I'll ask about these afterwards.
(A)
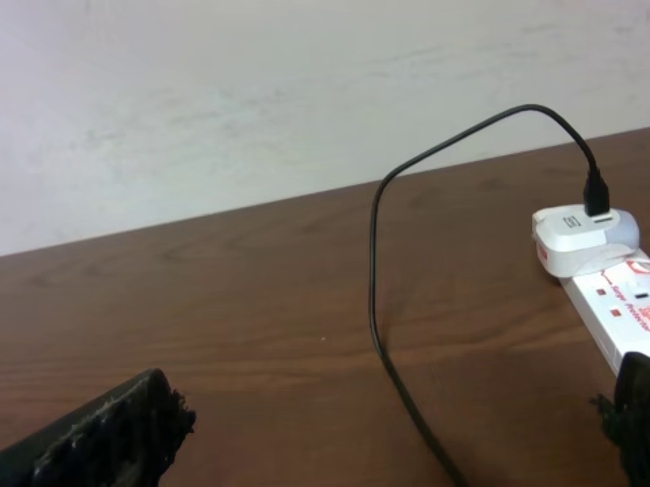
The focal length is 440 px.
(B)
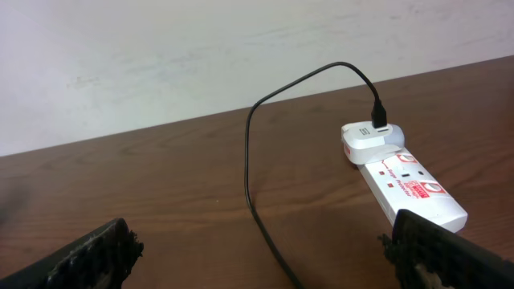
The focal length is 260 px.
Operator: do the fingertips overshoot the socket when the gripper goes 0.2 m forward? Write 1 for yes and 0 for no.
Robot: 1
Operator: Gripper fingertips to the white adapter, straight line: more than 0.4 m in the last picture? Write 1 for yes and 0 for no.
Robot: 0
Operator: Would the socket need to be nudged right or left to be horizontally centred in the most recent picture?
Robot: Left.
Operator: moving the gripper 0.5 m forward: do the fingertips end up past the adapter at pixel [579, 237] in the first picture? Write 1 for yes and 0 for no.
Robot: 1
